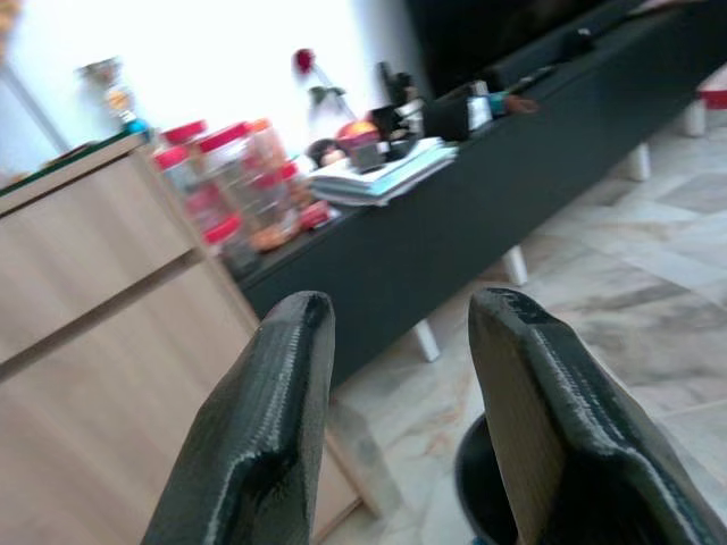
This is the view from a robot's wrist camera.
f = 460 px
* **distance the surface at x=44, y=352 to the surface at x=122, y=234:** 7.3 inches
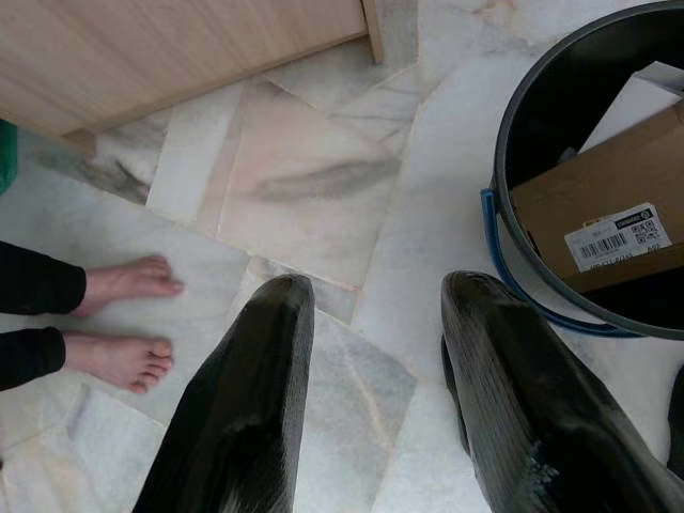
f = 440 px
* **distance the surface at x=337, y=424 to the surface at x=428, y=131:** 18.9 inches
